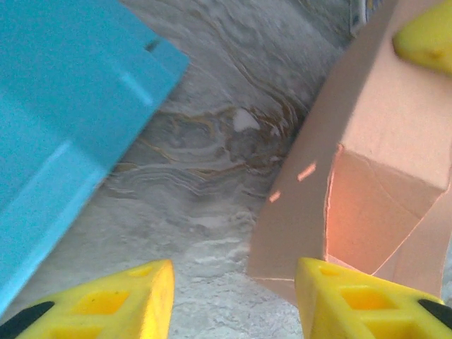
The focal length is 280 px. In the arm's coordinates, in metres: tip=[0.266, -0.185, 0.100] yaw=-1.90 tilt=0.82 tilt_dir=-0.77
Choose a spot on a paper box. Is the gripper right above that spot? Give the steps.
Paper box: at (360, 200)
Going straight down, the gripper lands at: (175, 262)
Offset right in the image ≈ 0.049 m
Offset up in the image ≈ 0.026 m
Image right, in the arm's axes = (cos(yaw), sin(yaw)) = (cos(-1.90), sin(-1.90)) = (-0.323, -0.946)
Image up, in the arm's axes = (-sin(yaw), cos(yaw)) = (0.946, -0.323)
Move = offset right × image right + offset up × image up = 0.049 × (-0.323, -0.946) + 0.026 × (0.946, -0.323) = (0.009, -0.055) m
Goal = tip + move = (0.266, -0.185) + (0.009, -0.055) = (0.275, -0.240) m
Length of the move = √(0.009² + (-0.055)²) = 0.056 m
Lined up (within 0.02 m)? 0.056 ≥ 0.02, so no
